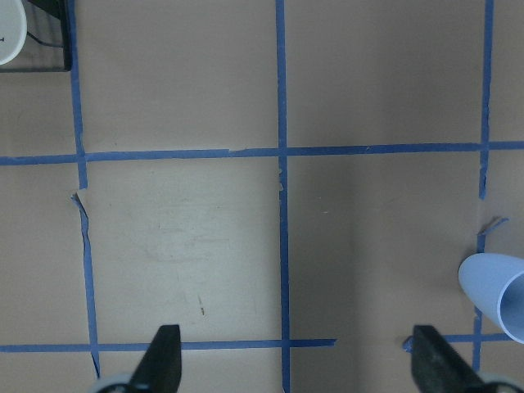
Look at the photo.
Is it a move to the right to line the TCP up with the cup at 490,277? Answer yes or no.
yes
How much does the wrist need to advance for the fingertips to be even with the cup at 490,277, in centimetres?
23 centimetres
